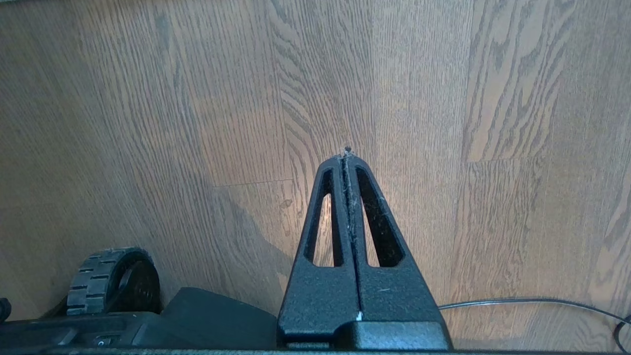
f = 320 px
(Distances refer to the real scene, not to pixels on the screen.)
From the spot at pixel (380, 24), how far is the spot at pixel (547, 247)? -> 45 centimetres
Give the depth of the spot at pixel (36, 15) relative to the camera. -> 40 centimetres
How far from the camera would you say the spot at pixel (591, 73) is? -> 42 centimetres
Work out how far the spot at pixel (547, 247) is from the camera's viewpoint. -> 52 centimetres
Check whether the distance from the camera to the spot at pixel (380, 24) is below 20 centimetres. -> no
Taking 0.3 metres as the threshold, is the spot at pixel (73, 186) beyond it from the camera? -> yes
